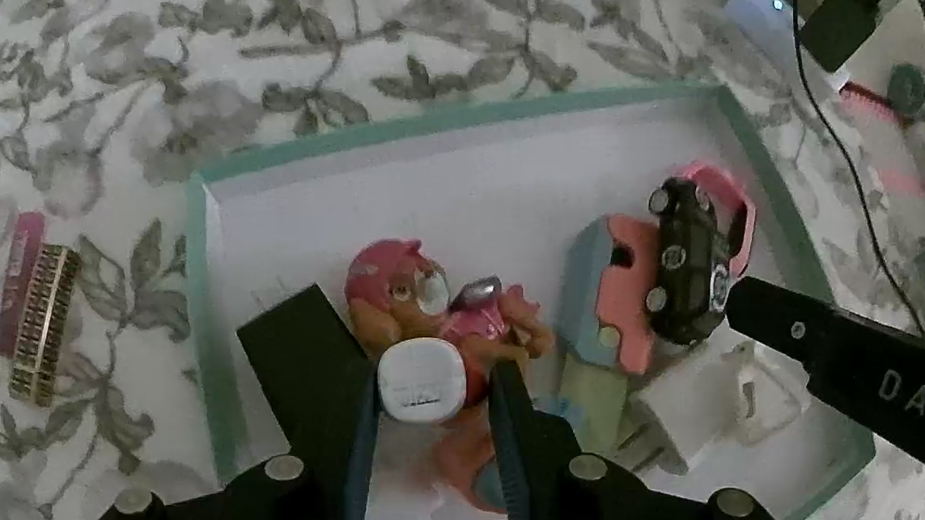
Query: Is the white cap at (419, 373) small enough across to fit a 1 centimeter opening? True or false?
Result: False
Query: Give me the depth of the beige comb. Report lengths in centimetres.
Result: 19.4 centimeters
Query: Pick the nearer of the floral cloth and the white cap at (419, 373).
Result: The white cap
